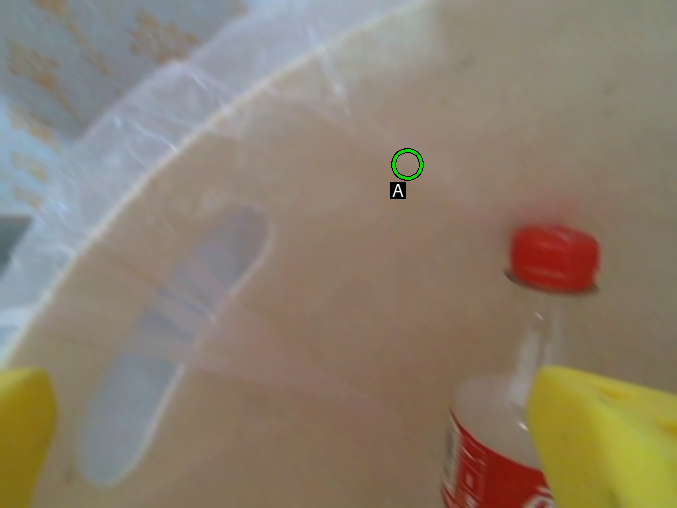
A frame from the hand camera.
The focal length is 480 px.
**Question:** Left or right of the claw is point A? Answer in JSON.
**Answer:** {"estimate": "right"}

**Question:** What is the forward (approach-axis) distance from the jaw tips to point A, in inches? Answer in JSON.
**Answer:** {"estimate_in": 3.0}

